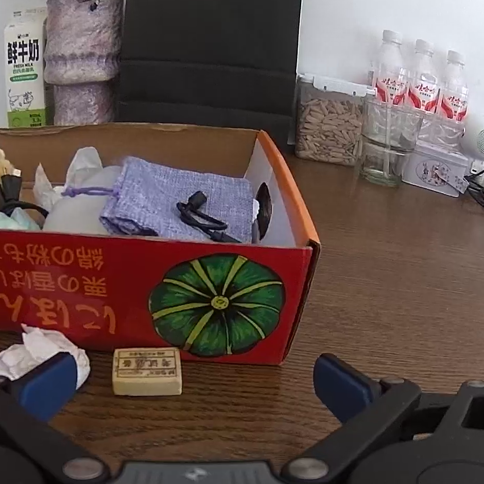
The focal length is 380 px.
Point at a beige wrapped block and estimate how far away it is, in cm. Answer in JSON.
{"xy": [147, 372], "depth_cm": 16.7}
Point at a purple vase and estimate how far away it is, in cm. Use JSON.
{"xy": [84, 59], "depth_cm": 49.6}
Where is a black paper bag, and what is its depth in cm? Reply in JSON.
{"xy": [212, 33], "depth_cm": 46.2}
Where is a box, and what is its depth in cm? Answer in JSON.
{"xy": [42, 265], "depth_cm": 15.9}
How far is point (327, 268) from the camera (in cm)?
27.8
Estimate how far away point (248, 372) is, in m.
0.186
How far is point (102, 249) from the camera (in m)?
0.153
